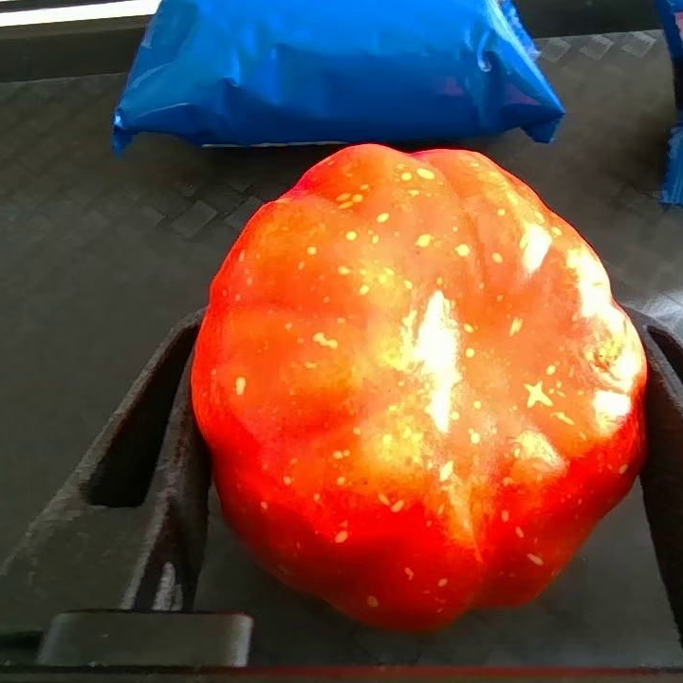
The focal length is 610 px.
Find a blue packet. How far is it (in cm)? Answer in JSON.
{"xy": [281, 72], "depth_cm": 15.4}
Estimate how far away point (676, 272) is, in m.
0.16
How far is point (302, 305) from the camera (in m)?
0.08
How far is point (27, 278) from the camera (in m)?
0.16
